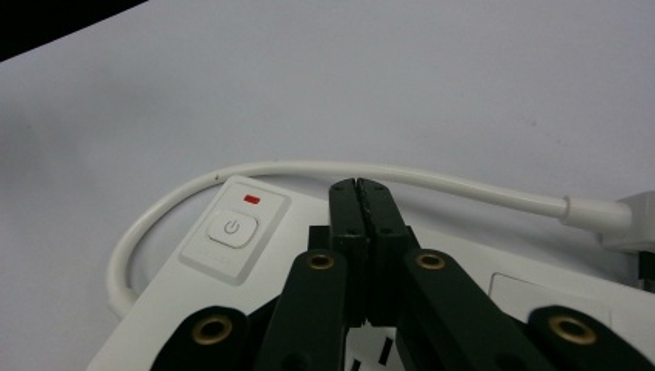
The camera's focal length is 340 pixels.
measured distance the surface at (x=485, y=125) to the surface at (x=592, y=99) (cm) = 5.8
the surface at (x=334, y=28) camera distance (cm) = 25.8
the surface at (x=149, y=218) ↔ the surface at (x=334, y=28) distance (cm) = 19.1
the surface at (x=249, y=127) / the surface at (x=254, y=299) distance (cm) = 11.9
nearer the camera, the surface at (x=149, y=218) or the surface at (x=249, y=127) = surface at (x=149, y=218)
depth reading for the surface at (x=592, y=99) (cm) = 17.3
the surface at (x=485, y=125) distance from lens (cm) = 17.2
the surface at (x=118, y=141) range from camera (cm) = 20.9
